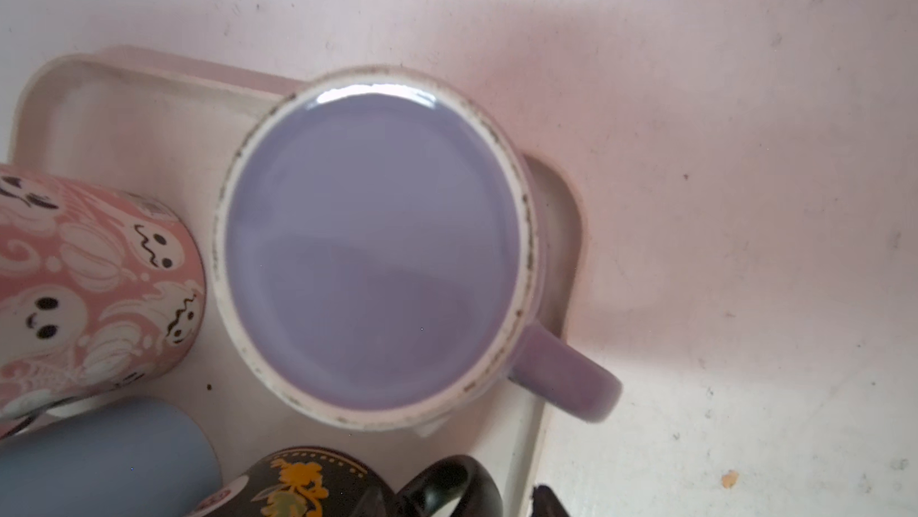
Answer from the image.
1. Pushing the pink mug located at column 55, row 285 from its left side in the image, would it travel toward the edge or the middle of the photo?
The middle.
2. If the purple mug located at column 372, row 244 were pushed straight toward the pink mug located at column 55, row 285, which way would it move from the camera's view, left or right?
Left.
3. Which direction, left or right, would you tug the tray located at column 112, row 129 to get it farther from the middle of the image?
Left.
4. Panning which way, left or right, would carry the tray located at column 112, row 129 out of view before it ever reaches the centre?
Right.
